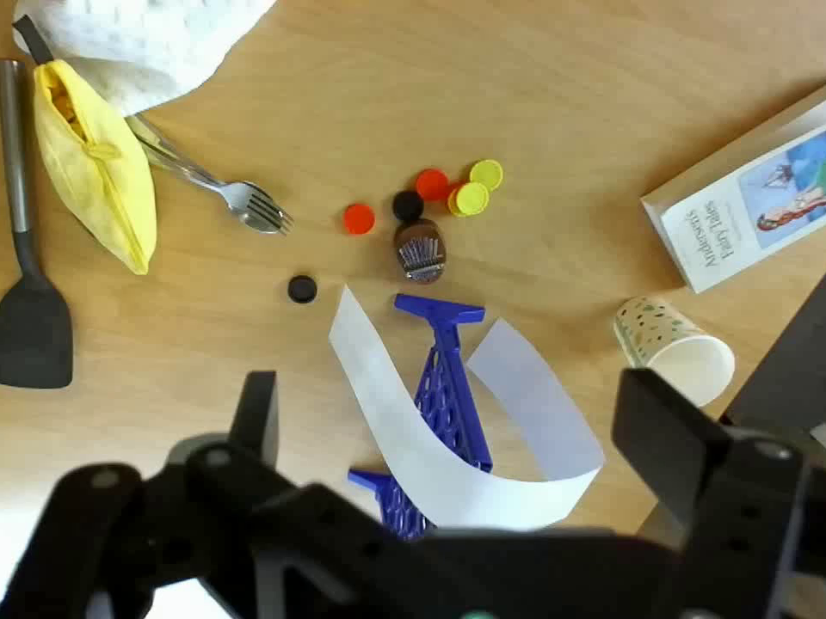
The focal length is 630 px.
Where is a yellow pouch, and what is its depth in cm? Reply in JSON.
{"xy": [95, 162], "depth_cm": 57.0}
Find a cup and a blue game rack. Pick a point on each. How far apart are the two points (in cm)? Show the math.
Cup: at (671, 344), depth ≈ 61.5 cm
Blue game rack: at (453, 395), depth ≈ 59.8 cm
Offset in the image plane ≈ 22.1 cm
Depth offset = 61.5 − 59.8 = 1.7 cm
Distance = √(offset in the image plane² + depth offset²) = √(22.1² + 1.7²) = 22.2 cm
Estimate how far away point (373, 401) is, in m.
0.61
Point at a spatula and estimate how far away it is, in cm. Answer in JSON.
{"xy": [30, 330], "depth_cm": 70.2}
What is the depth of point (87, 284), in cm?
70.0
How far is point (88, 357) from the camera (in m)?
0.75
